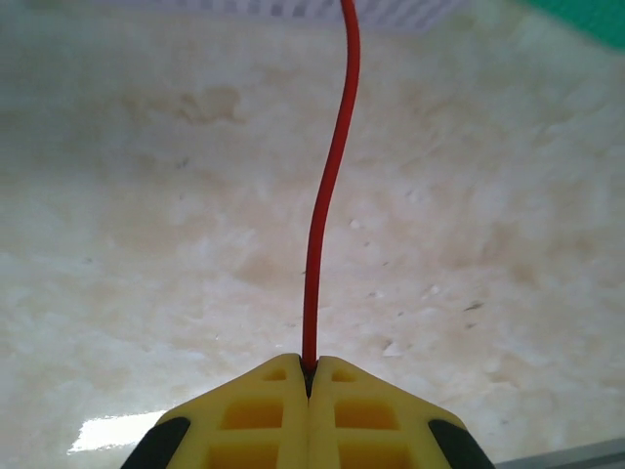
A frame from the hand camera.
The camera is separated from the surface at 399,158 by eleven inches.
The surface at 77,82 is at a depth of nine inches.
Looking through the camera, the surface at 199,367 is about ten inches away.
